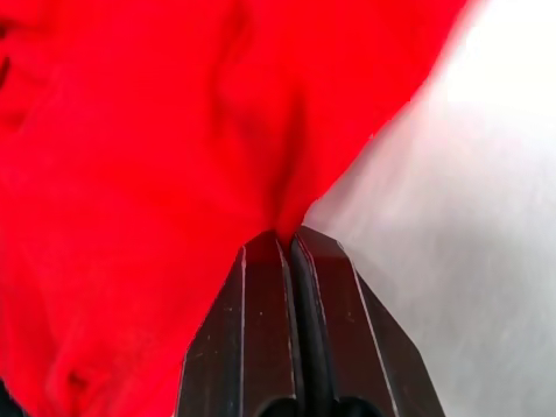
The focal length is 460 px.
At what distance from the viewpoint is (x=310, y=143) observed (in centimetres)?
9.1

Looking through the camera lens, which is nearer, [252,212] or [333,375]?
[333,375]

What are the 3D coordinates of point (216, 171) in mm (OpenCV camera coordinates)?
(-14, -8, 105)

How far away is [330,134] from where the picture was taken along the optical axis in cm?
8.9

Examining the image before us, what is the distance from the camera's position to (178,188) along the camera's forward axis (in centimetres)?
11.2

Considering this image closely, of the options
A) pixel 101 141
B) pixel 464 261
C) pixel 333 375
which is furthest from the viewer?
pixel 101 141

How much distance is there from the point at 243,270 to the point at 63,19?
125mm

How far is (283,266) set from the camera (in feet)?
0.24

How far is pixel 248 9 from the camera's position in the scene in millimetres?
97

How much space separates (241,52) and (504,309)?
72mm

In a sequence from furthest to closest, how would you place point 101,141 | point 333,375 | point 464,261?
1. point 101,141
2. point 464,261
3. point 333,375

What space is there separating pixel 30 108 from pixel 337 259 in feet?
0.45

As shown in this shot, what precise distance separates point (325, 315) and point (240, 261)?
18mm

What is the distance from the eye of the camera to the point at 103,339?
0.13 m

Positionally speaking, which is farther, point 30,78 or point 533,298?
point 30,78

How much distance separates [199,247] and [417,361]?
0.199 feet

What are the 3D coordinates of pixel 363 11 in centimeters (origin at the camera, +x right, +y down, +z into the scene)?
(1.6, -3.7, 8.4)

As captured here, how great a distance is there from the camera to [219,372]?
2.33 inches

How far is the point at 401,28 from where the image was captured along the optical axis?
82 millimetres

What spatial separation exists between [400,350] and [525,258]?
33mm

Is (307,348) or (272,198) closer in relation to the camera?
(307,348)

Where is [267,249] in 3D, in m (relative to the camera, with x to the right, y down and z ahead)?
(-0.002, 0.007, 0.078)

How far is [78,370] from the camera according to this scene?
0.449 feet
